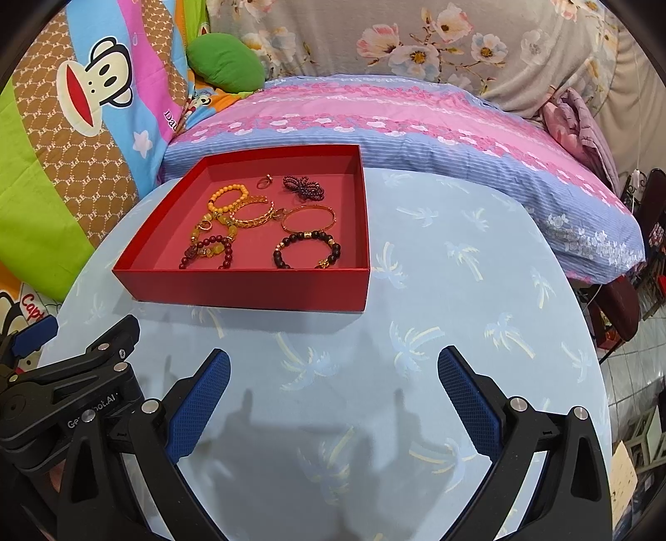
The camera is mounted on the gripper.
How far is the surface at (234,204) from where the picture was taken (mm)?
about 303 mm
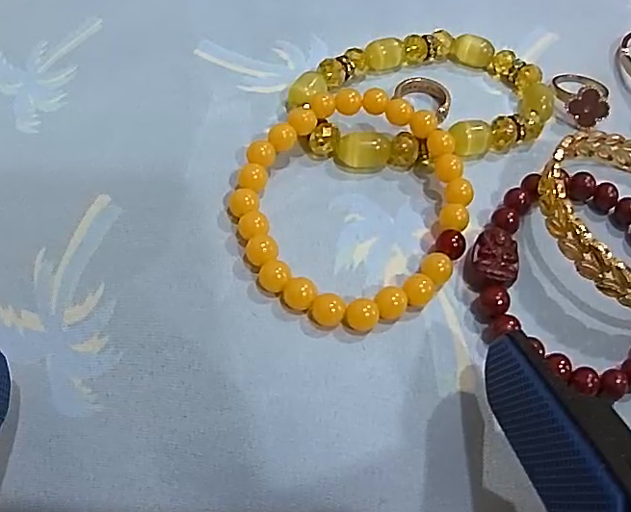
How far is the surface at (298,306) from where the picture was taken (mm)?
about 133 mm
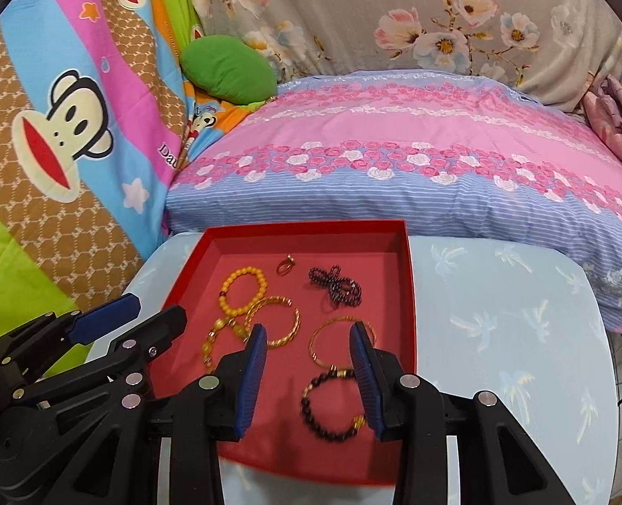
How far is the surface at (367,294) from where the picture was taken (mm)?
about 264 mm
